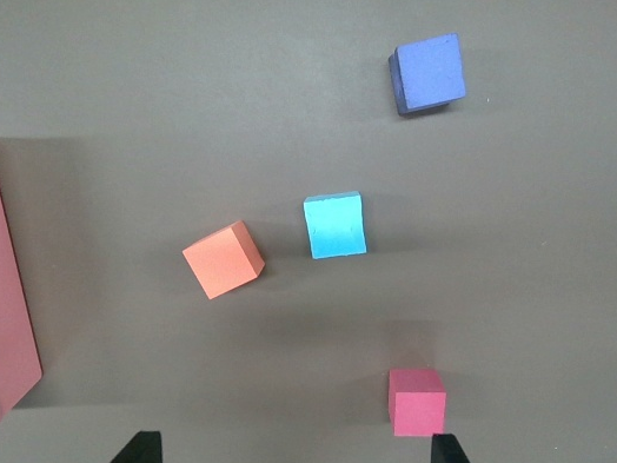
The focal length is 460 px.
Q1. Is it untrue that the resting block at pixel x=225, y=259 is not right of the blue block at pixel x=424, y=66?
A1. No

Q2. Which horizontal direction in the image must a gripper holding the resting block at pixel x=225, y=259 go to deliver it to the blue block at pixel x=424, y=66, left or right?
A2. Right

